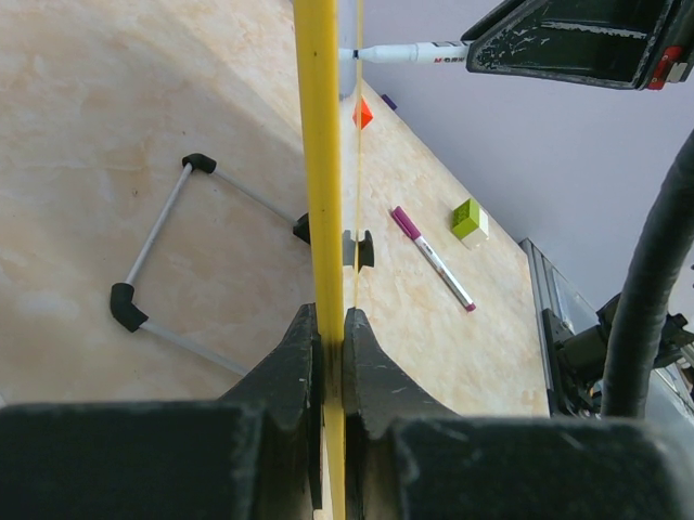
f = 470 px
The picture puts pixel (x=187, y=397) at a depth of 23 centimeters.
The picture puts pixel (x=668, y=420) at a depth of 83 centimeters.
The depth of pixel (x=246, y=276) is 31 centimeters.
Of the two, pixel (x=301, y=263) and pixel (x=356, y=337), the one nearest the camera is pixel (x=356, y=337).
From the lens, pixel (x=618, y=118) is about 75 centimeters away.
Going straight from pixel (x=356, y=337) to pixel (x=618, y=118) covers 80 centimeters.
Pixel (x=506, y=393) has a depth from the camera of 48 centimeters.
